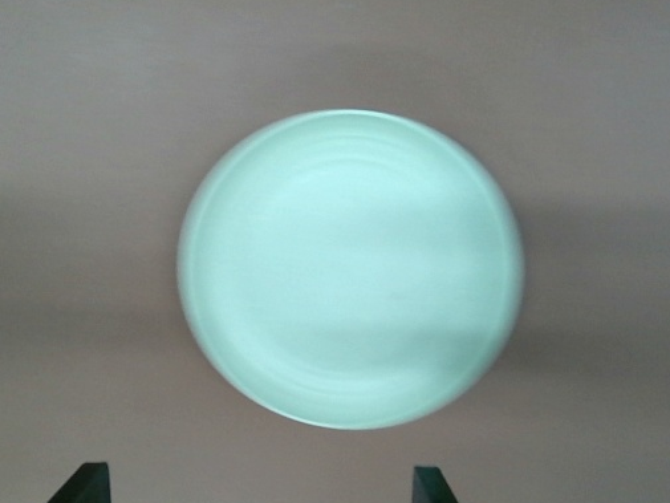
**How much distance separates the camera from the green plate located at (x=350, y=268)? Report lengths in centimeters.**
Roughly 36.7 centimeters

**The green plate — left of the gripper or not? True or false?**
False

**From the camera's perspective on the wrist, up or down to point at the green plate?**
Up

